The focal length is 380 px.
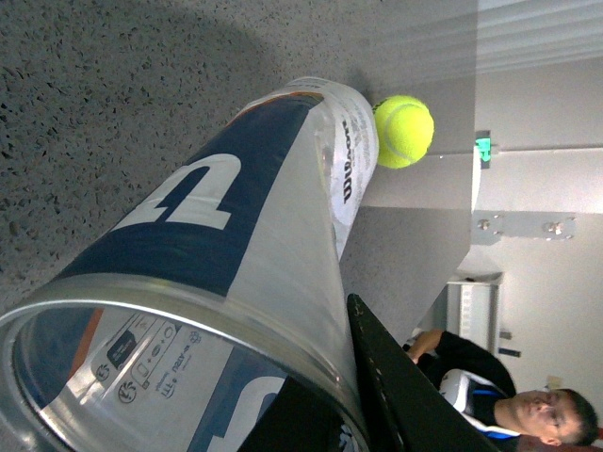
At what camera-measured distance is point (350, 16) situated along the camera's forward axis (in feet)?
1.14

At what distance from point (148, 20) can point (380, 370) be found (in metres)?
0.18

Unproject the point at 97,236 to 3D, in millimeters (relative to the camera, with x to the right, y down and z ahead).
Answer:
(-84, 2, 154)

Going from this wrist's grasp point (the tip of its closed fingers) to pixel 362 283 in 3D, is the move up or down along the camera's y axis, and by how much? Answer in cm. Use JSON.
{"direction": "down", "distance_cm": 3.6}

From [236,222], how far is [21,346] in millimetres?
52

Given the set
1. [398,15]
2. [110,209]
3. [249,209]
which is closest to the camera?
[249,209]

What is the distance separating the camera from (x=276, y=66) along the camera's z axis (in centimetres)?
25.3

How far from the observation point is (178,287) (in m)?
0.06

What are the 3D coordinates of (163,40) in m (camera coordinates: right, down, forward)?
(-0.065, -0.090, 0.175)

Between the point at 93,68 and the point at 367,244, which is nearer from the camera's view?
the point at 93,68

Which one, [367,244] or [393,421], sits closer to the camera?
[393,421]

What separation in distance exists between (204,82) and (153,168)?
0.191 ft

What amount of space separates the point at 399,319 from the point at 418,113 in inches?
12.29

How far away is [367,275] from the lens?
1.390ft

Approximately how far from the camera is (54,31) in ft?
0.44

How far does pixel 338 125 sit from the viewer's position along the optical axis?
0.17 m

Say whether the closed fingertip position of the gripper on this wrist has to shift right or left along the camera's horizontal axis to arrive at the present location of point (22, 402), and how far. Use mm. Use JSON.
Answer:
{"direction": "left", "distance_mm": 72}

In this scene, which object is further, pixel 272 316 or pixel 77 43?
pixel 77 43

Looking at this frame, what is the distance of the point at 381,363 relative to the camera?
72 mm

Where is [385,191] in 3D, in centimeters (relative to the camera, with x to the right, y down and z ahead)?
(10.3, -4.9, 45.8)

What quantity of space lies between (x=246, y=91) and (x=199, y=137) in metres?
0.05

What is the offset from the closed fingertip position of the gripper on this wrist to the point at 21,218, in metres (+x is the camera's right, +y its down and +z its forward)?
(-0.107, -0.026, 0.029)

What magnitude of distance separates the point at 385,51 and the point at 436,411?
44.5 cm

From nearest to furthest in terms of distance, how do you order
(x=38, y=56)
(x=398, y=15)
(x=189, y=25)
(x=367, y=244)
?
(x=38, y=56), (x=189, y=25), (x=367, y=244), (x=398, y=15)

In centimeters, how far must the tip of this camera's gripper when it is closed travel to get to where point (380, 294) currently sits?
37.6

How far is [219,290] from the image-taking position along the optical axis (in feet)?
0.20

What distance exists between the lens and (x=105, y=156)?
0.511 feet
